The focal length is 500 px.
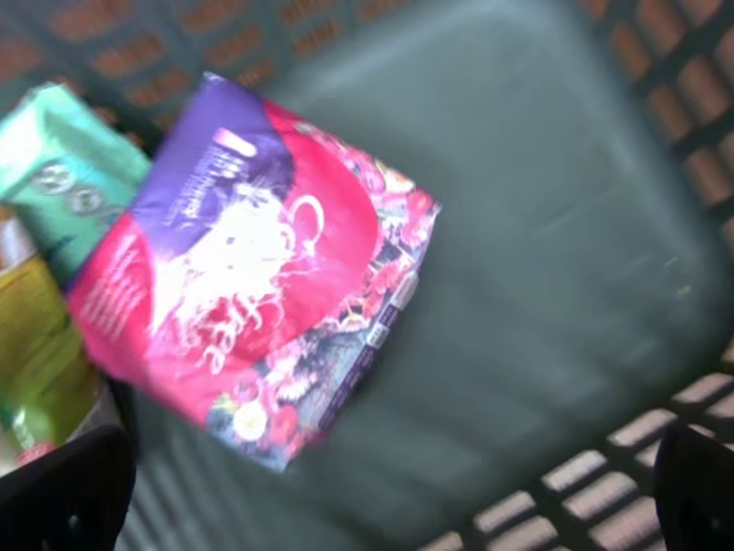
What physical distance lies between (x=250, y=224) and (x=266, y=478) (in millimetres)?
133

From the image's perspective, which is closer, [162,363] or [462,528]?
[162,363]

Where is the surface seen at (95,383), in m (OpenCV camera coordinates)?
(-0.118, 0.047, 0.220)

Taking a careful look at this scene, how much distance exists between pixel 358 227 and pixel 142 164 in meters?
0.11

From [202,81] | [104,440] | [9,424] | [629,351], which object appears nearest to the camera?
[104,440]

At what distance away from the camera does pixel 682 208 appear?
0.810ft

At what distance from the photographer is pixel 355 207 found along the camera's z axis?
0.20 metres

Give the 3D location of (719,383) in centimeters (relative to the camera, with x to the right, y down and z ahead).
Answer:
(15.7, 4.8, 21.3)

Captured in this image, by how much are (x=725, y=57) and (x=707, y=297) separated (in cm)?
11.4

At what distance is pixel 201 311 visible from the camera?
0.19m

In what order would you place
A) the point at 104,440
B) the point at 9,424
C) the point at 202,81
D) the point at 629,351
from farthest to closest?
the point at 629,351, the point at 202,81, the point at 9,424, the point at 104,440

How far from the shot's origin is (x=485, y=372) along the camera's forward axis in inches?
9.75

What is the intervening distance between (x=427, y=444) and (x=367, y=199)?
0.13 meters

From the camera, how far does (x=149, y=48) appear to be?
195 mm

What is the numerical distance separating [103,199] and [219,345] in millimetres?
86

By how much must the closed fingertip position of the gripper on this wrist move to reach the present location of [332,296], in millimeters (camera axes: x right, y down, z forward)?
(-16, -26, 100)

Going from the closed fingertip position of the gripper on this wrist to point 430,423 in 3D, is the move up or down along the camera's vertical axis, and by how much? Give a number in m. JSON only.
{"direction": "down", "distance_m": 0.040}

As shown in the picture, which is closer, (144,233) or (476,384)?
(144,233)

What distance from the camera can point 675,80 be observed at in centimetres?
22.0

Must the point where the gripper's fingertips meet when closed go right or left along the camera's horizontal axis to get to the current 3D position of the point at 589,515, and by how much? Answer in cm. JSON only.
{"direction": "right", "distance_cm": 8.4}

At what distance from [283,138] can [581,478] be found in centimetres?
19.1

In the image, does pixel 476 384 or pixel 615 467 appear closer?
pixel 615 467

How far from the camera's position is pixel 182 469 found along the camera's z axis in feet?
0.82

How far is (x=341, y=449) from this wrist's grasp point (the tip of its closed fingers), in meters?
0.16

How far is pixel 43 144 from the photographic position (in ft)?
0.63

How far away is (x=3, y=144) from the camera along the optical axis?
0.19 metres

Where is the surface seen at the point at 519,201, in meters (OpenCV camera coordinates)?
(0.079, -0.038, 0.254)
